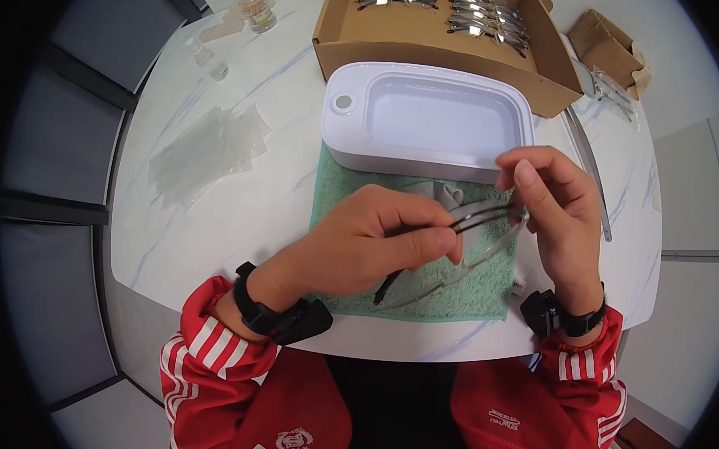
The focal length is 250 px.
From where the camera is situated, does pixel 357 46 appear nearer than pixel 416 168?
Yes

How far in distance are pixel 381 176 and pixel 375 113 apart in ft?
0.228

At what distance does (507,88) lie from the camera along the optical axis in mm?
194

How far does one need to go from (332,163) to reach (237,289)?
0.554 ft

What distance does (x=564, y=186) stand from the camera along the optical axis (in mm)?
136

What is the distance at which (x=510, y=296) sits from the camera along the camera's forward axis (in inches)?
9.83

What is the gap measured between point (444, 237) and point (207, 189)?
30.3cm

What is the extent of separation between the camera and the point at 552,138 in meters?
0.256

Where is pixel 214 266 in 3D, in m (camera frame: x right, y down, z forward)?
(-0.196, 0.055, 0.286)

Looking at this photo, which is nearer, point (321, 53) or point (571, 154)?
point (321, 53)

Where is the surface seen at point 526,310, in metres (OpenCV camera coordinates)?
(0.171, 0.089, 0.199)

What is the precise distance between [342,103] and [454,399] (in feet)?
1.167

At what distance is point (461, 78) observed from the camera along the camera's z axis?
0.666 ft

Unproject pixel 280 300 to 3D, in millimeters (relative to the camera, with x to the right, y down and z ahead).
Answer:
(-65, 62, 186)

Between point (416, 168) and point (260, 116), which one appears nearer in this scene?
point (416, 168)

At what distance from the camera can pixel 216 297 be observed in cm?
22.7

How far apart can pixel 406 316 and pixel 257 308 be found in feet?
0.523

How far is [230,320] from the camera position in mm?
198

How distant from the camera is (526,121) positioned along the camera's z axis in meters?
0.190

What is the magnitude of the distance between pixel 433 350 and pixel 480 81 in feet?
1.028

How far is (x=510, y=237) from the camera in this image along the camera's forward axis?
0.825 ft
